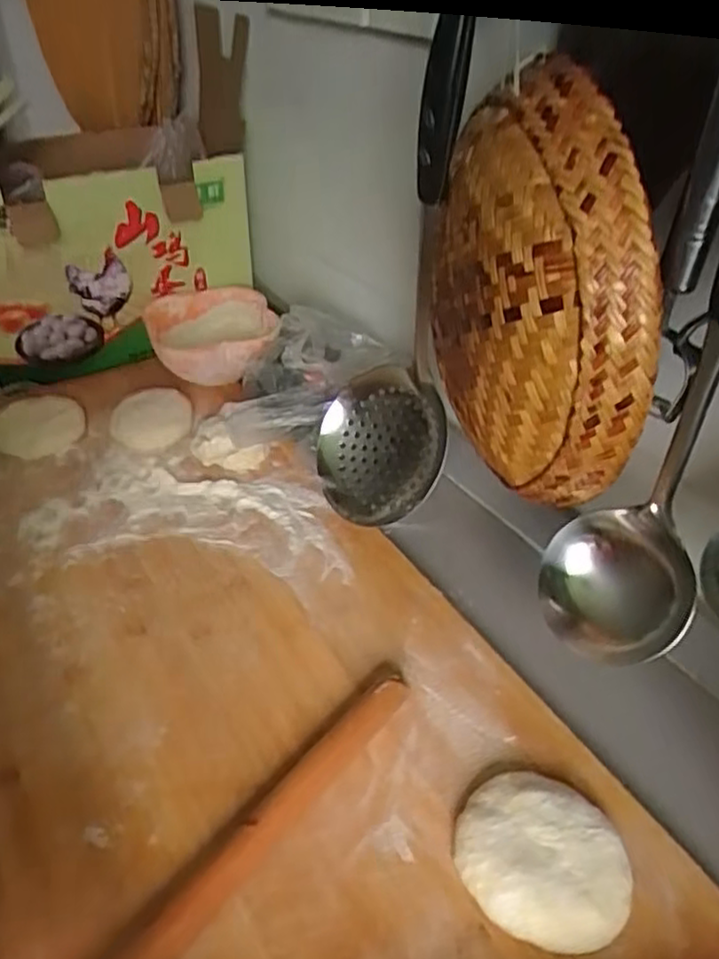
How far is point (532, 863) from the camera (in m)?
0.400
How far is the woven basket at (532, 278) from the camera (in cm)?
42.9
